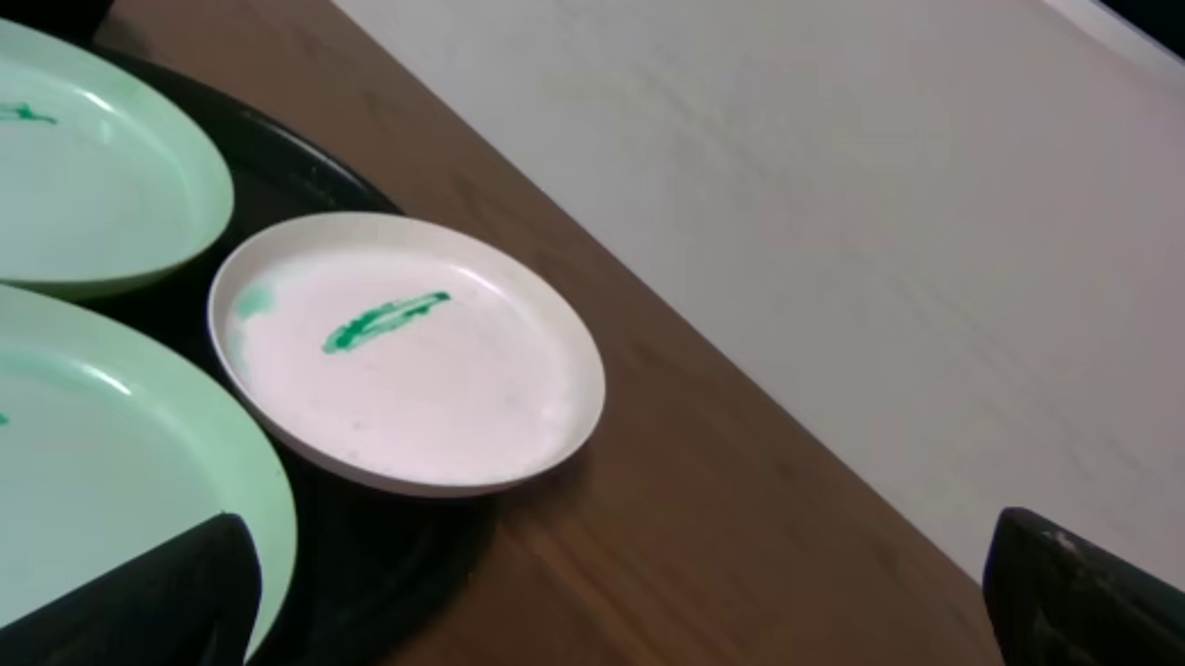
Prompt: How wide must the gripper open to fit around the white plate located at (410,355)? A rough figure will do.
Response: 19cm

